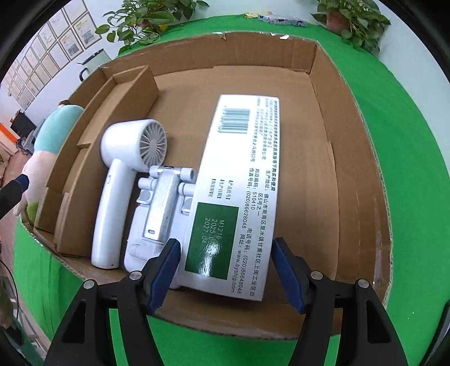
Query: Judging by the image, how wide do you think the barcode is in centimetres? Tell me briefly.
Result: Probably around 2.4 cm.
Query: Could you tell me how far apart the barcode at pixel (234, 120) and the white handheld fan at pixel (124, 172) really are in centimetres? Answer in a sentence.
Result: I get 10.6 cm.
